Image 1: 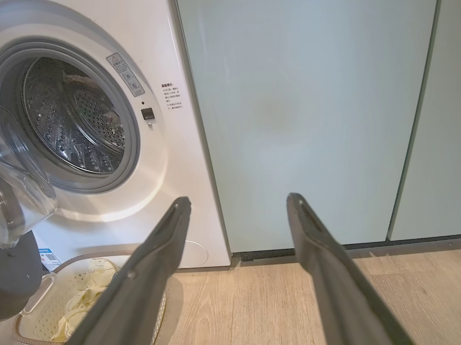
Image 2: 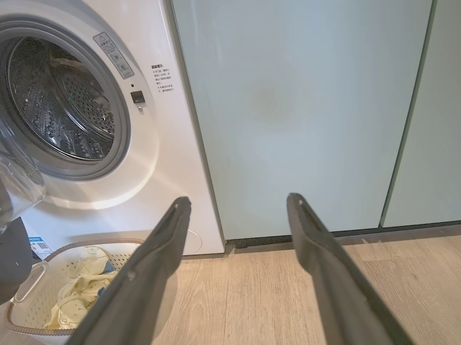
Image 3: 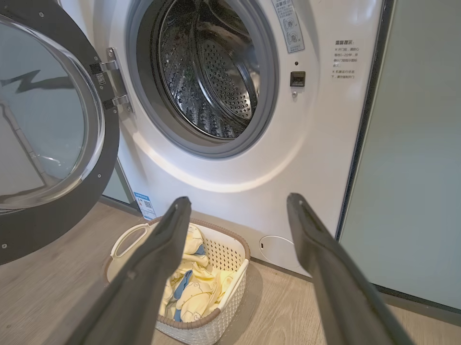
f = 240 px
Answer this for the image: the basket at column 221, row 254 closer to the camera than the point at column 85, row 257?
Yes.

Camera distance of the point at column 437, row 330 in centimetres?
45 centimeters from the camera.

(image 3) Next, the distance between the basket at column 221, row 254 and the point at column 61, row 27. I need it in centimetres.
About 57 centimeters, straight-line.

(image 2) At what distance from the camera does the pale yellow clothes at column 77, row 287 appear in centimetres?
Maybe 55 centimeters.

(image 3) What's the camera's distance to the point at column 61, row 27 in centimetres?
The point at column 61, row 27 sits about 42 centimeters away.

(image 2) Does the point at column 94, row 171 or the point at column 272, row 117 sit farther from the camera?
Farther: the point at column 94, row 171

